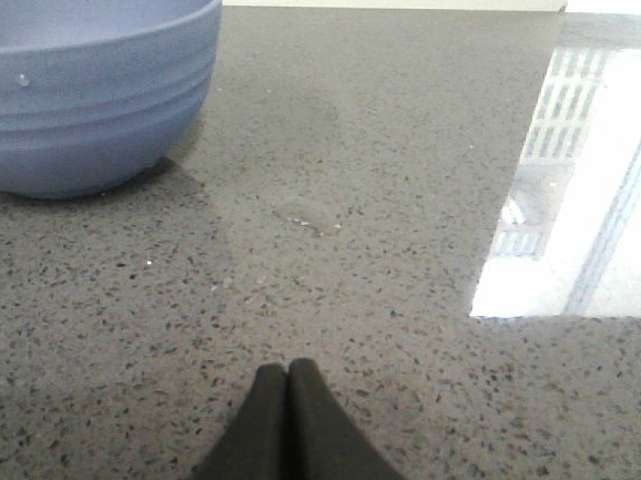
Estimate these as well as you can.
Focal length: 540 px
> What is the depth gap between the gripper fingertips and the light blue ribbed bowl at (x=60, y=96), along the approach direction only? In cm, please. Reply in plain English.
8.2 cm more.
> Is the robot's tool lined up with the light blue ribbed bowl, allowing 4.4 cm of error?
No.
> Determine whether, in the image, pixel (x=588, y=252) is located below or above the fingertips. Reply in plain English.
Pixel (x=588, y=252) appears above the fingertips in the image.
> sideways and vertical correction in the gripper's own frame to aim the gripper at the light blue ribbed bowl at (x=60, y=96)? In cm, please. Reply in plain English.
You'd move 7.2 cm to the left and 5.7 cm up.
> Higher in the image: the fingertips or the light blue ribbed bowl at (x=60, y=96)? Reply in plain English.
The light blue ribbed bowl at (x=60, y=96) is higher in the image.
